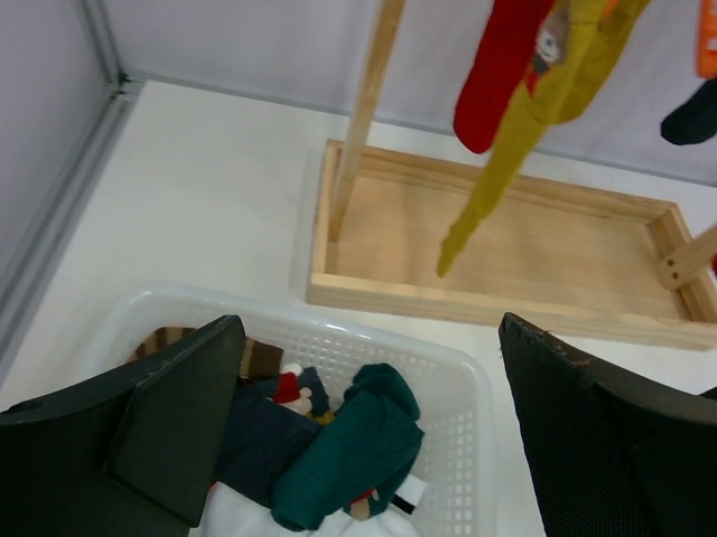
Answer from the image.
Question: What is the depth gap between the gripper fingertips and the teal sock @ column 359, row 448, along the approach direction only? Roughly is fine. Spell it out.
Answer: Two inches.

